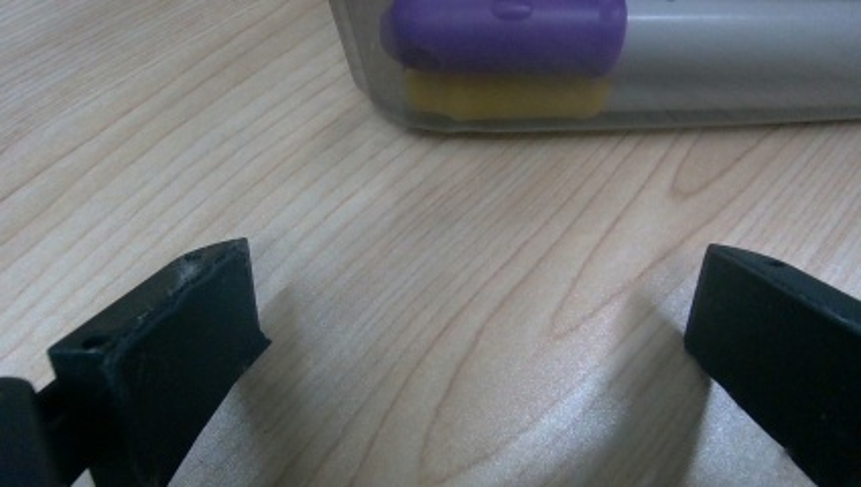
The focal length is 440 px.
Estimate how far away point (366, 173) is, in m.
0.12
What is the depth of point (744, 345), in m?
0.07
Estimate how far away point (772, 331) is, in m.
0.07
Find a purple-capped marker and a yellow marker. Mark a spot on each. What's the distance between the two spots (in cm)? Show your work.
Purple-capped marker: at (449, 35), depth ≈ 8.6 cm
Yellow marker: at (464, 96), depth ≈ 10.5 cm
Offset across the image ≈ 0.7 cm
Depth offset = 10.5 - 8.6 = 1.9 cm
Total distance = sqrt(offset across the image^2 + depth offset^2) = sqrt(0.7^2 + 1.9^2) = 2.0 cm
